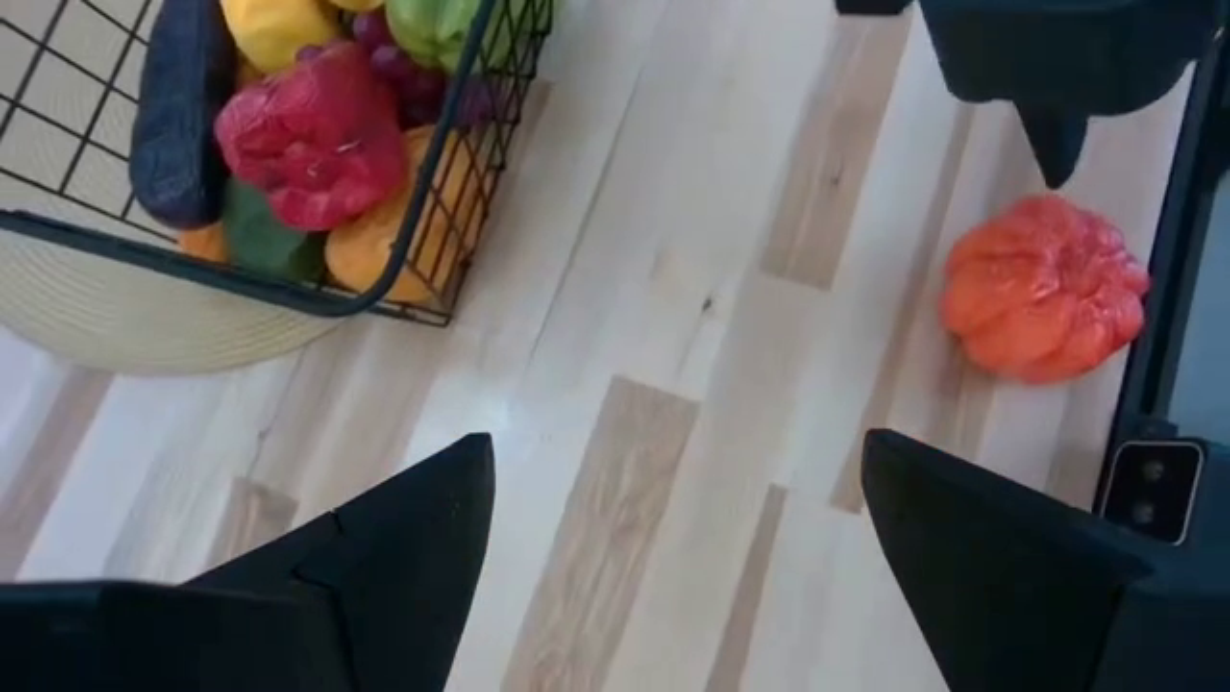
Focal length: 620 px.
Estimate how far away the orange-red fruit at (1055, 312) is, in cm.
25.3
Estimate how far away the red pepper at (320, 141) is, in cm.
26.0
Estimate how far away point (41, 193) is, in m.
0.365
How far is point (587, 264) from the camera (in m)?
0.331
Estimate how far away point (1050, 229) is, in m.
0.258
